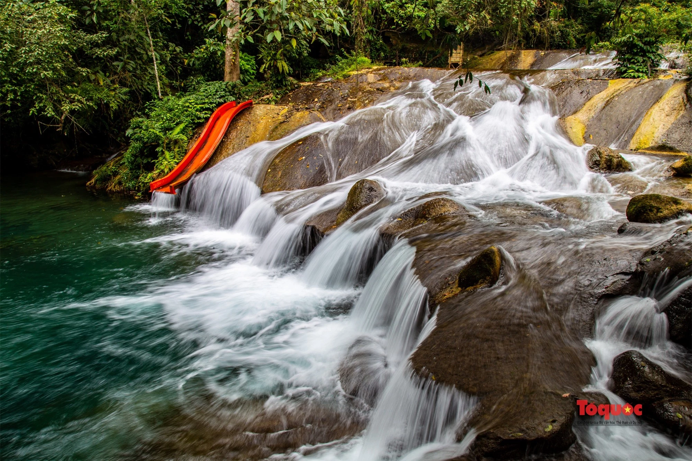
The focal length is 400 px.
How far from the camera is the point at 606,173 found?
6.20 meters

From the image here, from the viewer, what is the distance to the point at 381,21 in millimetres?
14805

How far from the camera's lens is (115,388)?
3.43 metres

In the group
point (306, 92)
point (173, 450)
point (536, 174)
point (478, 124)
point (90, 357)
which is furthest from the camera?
point (306, 92)

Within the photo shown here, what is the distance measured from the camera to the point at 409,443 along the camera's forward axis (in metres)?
2.60

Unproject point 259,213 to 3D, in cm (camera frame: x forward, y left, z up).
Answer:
(719, 154, 30)

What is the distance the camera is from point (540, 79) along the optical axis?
361 inches

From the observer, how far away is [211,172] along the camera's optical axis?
337 inches

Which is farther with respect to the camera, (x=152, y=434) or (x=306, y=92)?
(x=306, y=92)

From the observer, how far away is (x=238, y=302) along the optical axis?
488 centimetres

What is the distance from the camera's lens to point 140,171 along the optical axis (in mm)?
10000

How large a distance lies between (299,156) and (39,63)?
20.1ft

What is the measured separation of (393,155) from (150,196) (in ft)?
19.4

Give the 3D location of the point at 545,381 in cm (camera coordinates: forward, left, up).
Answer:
(241, -120, -91)

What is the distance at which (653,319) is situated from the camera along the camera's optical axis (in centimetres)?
288

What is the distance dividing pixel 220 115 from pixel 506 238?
786cm

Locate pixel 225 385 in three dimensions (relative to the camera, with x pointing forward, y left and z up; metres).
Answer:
(3.46, 1.04, -1.33)

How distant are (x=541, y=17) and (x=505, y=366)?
2067 cm

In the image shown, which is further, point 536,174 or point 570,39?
point 570,39

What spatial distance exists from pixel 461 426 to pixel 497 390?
1.00 feet

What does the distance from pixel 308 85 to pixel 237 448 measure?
1005 cm

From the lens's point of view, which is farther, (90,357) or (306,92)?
(306,92)

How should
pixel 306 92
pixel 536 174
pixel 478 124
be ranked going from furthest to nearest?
pixel 306 92 → pixel 478 124 → pixel 536 174
